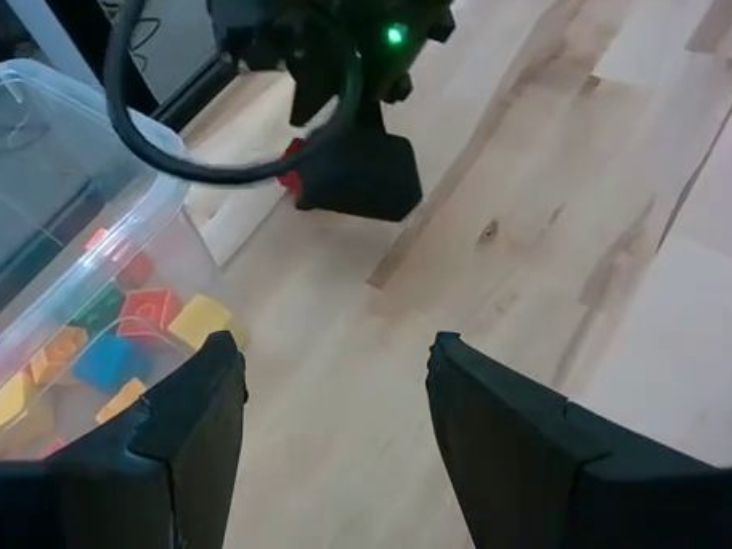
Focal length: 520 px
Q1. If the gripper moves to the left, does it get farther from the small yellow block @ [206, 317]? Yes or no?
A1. no

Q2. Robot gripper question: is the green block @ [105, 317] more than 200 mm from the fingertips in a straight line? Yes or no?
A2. no

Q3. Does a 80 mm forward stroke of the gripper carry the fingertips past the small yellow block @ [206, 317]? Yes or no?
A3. no

